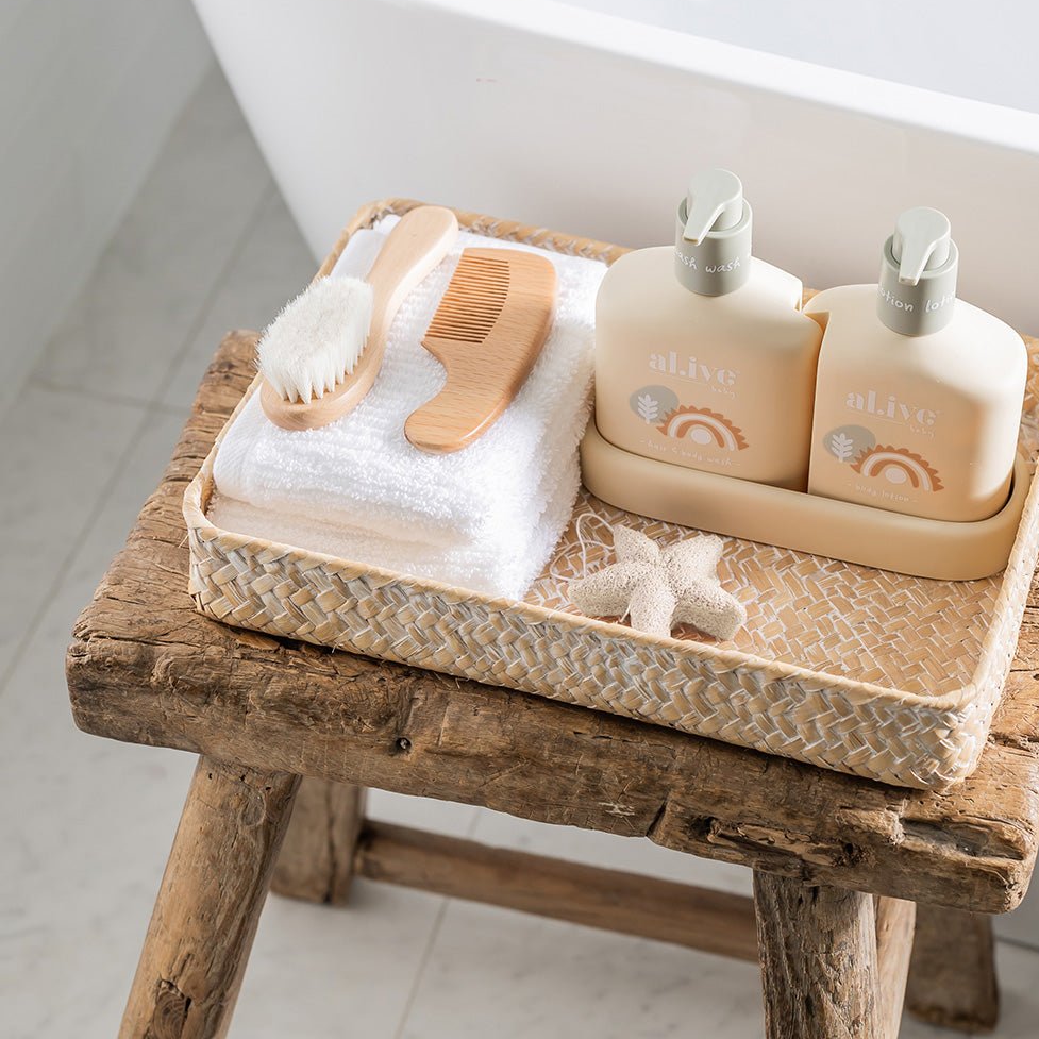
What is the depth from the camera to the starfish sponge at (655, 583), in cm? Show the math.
Edge pixels: (566, 592), (745, 612)
Physical span across the line of sight ≈ 7.3 cm
Apparent span = √((745 − 566)² + (612 − 592)²) = 180 px
Focal length ≈ 3470 px
Depth = focal length × physical span / apparent span = 3470 × 7.3 / 180 = 140.7 cm
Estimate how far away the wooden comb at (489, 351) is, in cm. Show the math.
Edge pixels: (526, 252), (434, 453)
Physical span across the line of sight ≈ 9.3 cm
Apparent span = √((526 − 434)² + (453 − 252)²) = 221 px
Depth = focal length × physical span / apparent span = 3470 × 9.3 / 221 = 146.0 cm
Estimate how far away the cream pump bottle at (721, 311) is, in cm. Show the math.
Edge pixels: (711, 171), (713, 474)
Physical span across the line of sight ≈ 12.4 cm
Apparent span = √((713 − 711)² + (474 − 171)²) = 303 px
Depth = focal length × physical span / apparent span = 3470 × 12.4 / 303 = 142.0 cm
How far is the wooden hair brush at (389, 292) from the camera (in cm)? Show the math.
Edge pixels: (457, 220), (274, 424)
Physical span across the line of sight ≈ 11.3 cm
Apparent span = √((457 − 274)² + (424 − 220)²) = 274 px
Depth = focal length × physical span / apparent span = 3470 × 11.3 / 274 = 143.1 cm
